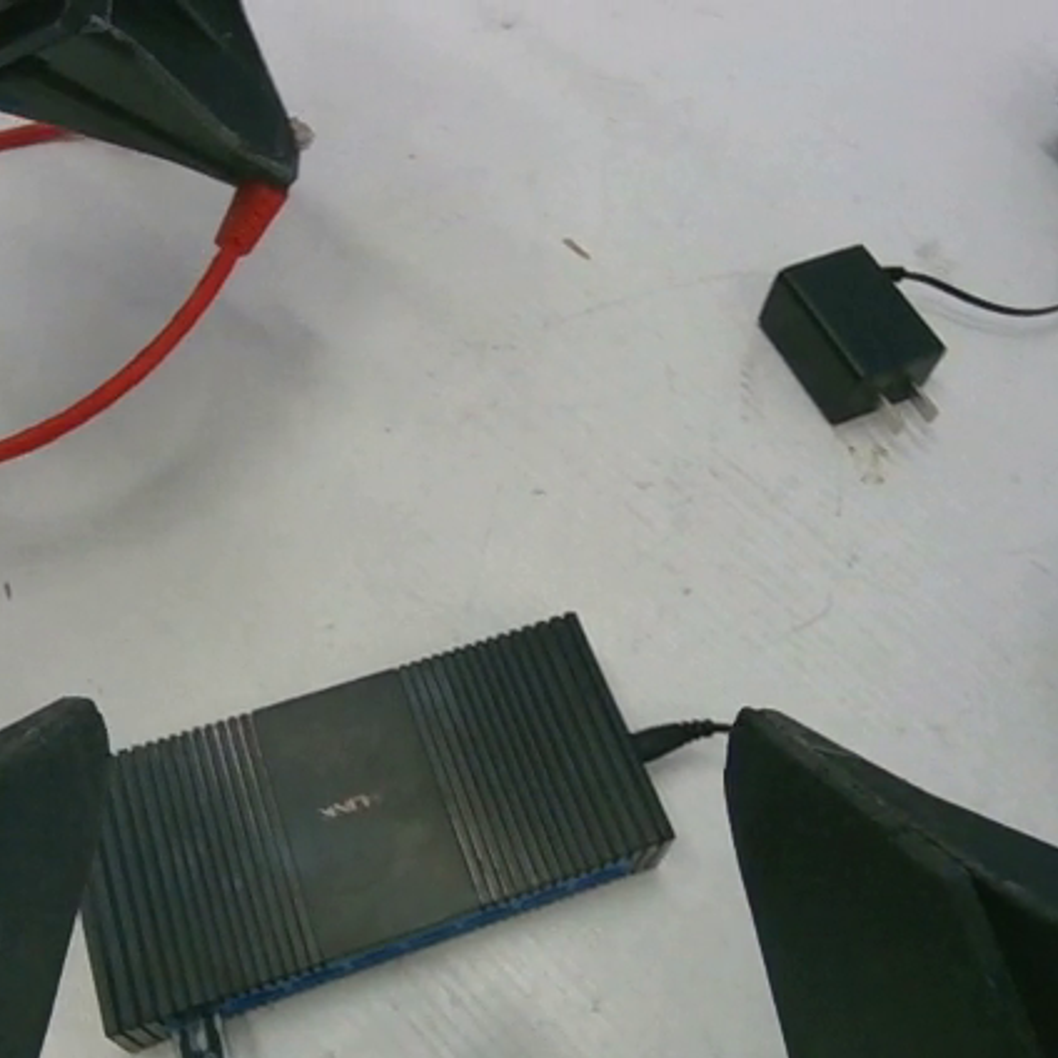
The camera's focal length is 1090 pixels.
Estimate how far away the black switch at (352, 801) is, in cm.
26.7
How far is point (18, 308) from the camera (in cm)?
36.3
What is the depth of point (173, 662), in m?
0.307
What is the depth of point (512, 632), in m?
0.285
